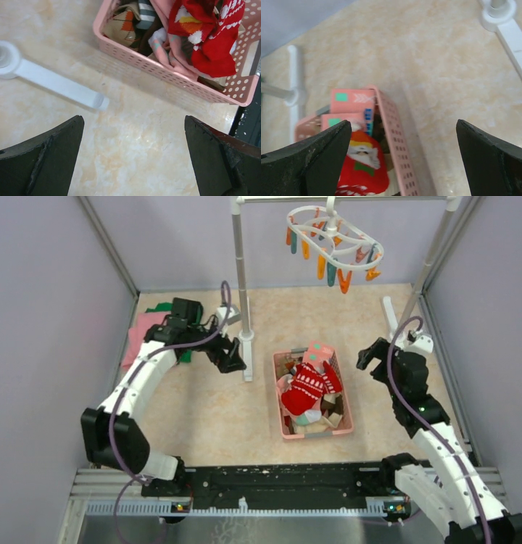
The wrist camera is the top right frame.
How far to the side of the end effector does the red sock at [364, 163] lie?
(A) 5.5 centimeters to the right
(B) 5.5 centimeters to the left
(B) 5.5 centimeters to the left
